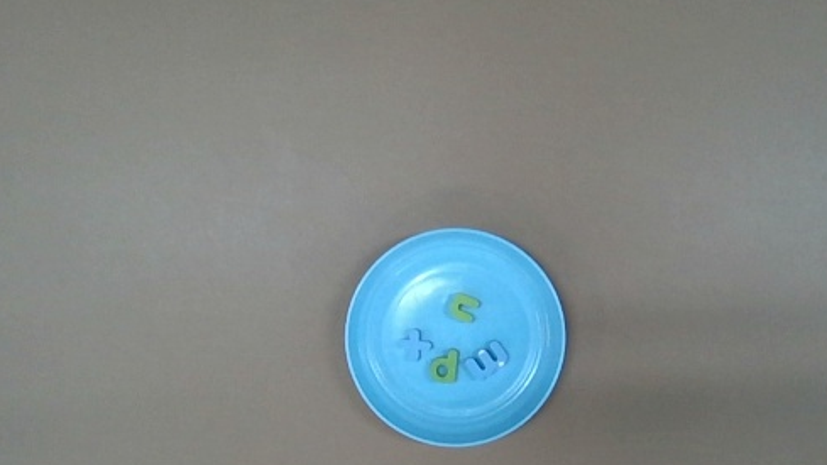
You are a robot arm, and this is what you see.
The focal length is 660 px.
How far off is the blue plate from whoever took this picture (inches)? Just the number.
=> 24.1
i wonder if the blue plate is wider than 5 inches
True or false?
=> true
